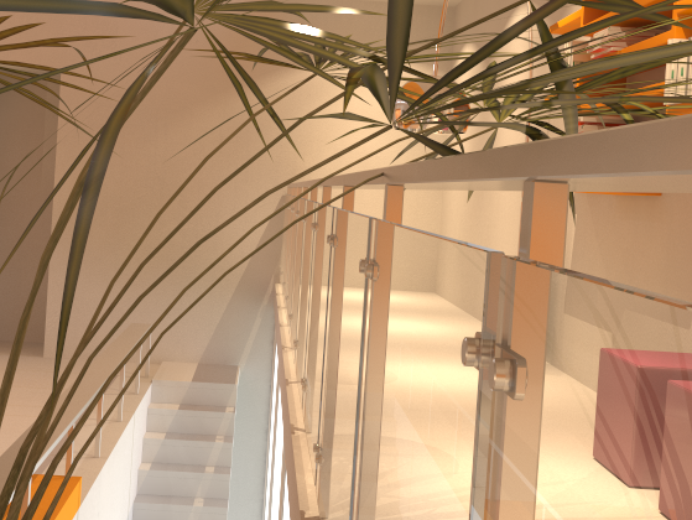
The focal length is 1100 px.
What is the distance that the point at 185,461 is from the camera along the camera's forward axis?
8.60 m

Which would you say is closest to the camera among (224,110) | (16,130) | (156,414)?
(156,414)

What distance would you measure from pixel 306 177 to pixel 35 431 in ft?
26.9

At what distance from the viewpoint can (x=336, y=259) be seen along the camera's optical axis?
8.67ft

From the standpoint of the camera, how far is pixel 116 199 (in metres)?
9.79

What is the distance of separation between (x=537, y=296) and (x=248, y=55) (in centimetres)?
198

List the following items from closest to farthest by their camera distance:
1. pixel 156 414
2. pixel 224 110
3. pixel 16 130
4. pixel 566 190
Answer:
pixel 566 190 < pixel 156 414 < pixel 224 110 < pixel 16 130

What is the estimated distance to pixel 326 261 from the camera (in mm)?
3028

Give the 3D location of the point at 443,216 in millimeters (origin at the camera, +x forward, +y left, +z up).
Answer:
(9845, -872, 395)

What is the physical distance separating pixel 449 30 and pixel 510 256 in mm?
9360

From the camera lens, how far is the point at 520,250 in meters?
0.87

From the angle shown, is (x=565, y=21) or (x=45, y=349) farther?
(x=45, y=349)

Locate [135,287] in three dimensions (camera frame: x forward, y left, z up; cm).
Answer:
(985, 190, -25)

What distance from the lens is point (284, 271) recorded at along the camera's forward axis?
8089 millimetres

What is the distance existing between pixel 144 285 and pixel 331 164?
201 centimetres

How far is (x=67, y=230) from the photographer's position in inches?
385

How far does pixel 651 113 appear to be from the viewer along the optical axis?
1887 millimetres

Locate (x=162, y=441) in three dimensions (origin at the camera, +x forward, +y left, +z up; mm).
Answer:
(8573, 1428, -1409)

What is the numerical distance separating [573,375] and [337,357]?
1.79m

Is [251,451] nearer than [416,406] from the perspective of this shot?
No

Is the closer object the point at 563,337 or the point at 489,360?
the point at 563,337

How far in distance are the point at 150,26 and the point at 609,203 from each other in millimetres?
5722

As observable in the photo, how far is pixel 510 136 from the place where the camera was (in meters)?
7.33
